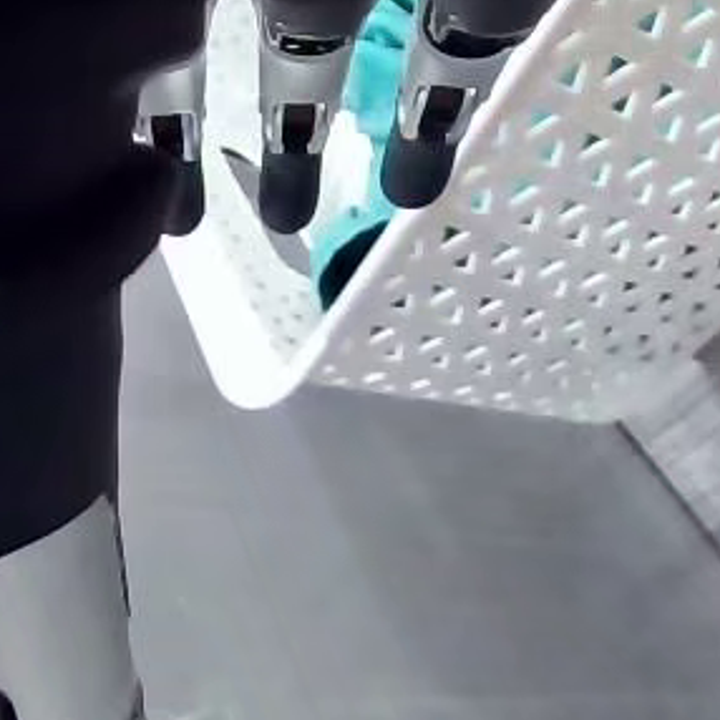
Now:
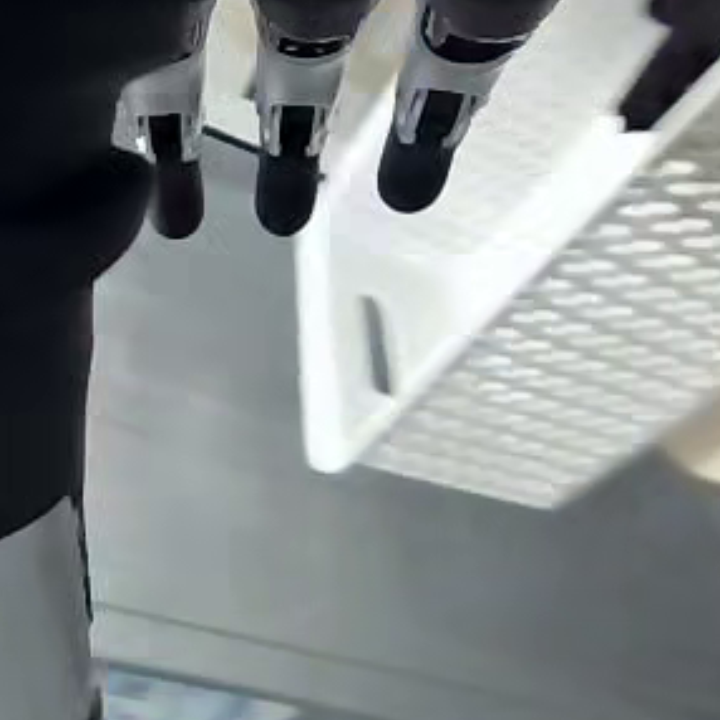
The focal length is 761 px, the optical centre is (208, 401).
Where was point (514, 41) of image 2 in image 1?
on the gripper
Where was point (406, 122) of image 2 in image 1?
on the gripper
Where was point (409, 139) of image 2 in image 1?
on the gripper
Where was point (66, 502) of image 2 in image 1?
on the gripper
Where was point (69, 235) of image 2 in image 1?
on the gripper
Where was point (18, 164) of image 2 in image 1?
on the gripper
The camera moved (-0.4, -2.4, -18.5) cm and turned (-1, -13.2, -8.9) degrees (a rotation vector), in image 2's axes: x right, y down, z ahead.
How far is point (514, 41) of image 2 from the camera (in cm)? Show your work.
In image 1: it moves with the camera, so can't triangulate
Estimated depth ~ 11.3 cm
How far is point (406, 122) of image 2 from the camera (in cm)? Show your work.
In image 1: it moves with the camera, so can't triangulate
Estimated depth ~ 14.6 cm
